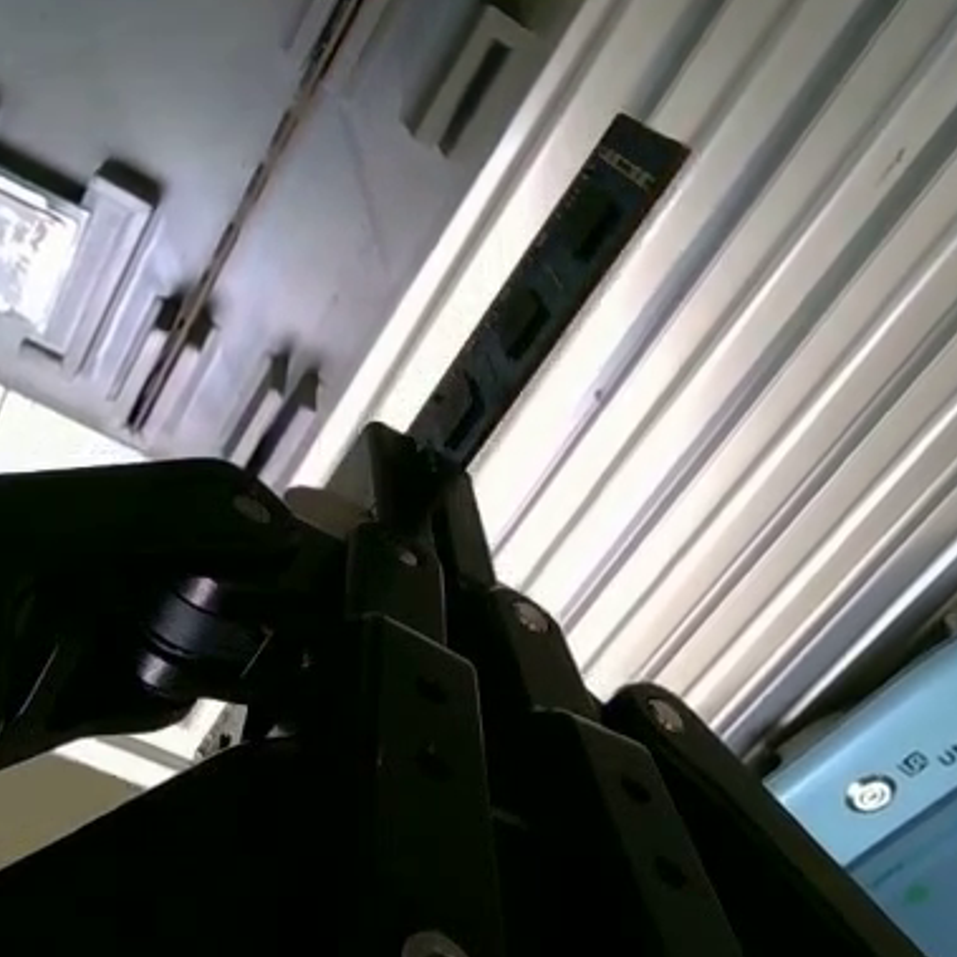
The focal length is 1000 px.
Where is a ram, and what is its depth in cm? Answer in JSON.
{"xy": [561, 268], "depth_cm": 13.7}
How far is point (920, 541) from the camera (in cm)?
33.6
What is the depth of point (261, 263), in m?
0.282
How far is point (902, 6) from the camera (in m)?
0.256
